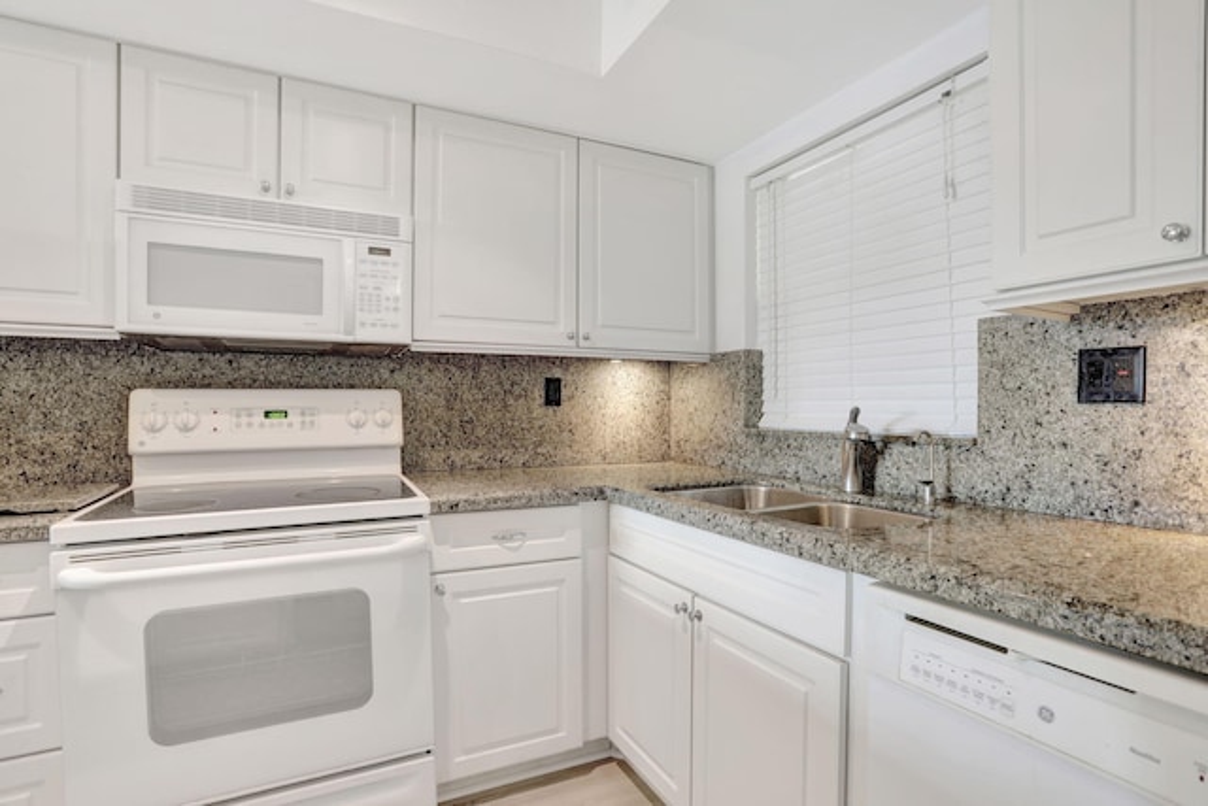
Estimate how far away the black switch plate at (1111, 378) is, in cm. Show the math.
Edges: (1077, 375), (1146, 375)
Physical size ~ 14.1 cm
Size in pixels = 1146 - 1077 = 69 px
Focal length ~ 600 px
Depth = focal length * physical size / size in pixels = 600 * 14.1 / 69 = 122.6 cm
